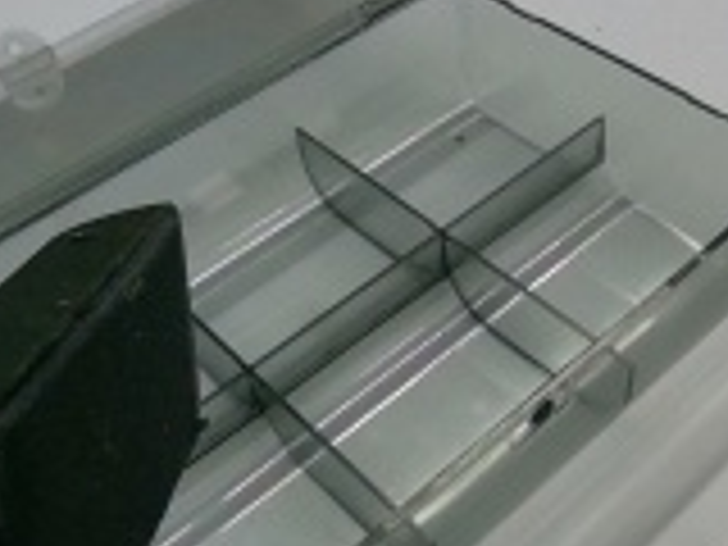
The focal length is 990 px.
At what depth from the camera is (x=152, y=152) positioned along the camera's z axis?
25.9 centimetres

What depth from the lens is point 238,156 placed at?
0.28 m

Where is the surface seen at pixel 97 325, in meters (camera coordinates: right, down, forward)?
(-0.022, 0.004, 0.085)

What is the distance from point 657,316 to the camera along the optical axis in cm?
20.4

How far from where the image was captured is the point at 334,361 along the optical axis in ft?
0.81

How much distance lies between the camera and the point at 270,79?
0.27 meters

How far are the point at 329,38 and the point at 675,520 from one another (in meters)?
0.16

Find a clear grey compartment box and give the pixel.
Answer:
(416, 311)

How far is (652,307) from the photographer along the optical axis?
0.652 ft

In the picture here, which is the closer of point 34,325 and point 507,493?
point 34,325

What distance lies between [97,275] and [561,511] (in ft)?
0.49

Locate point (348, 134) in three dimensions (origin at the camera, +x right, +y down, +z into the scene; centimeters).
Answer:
(-0.4, -4.2, 30.8)

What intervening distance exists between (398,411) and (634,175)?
0.09 meters

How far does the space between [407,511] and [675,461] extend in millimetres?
77

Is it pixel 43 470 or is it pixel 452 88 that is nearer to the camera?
pixel 43 470

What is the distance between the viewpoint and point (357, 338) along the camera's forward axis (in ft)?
0.81

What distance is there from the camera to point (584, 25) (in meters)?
0.34

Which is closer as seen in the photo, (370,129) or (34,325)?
(34,325)
